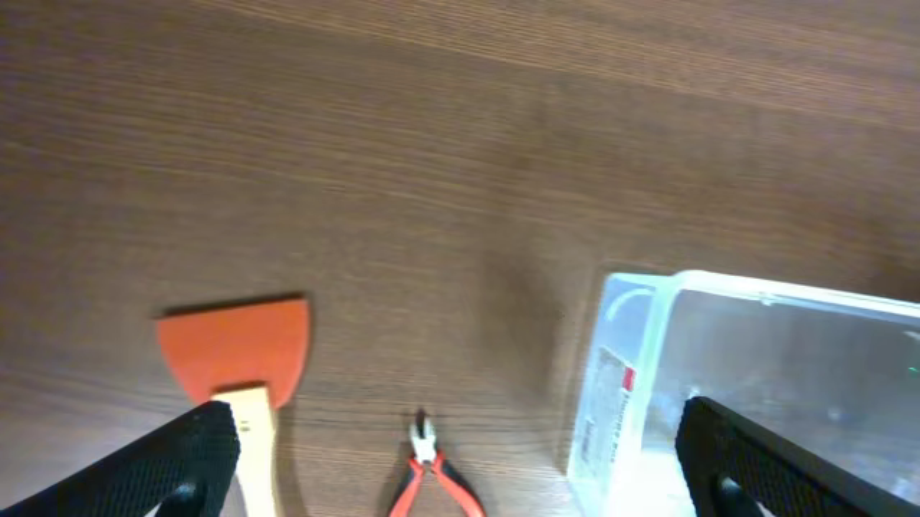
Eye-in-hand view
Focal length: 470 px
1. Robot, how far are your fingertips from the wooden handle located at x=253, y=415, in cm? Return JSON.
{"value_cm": 25.7}
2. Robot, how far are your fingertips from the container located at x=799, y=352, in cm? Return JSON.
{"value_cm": 37.1}
